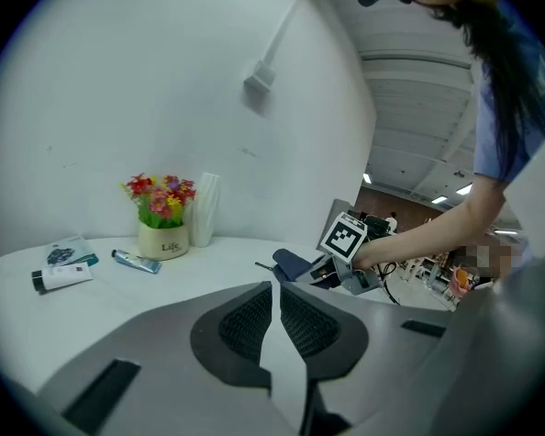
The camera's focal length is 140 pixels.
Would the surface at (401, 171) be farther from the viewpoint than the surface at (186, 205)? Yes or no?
Yes
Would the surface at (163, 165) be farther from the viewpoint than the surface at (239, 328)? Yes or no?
Yes
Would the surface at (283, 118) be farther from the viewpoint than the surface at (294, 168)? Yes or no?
No
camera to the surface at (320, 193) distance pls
Around 0.943m.
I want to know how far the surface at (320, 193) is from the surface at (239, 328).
They're about 0.979m apart.
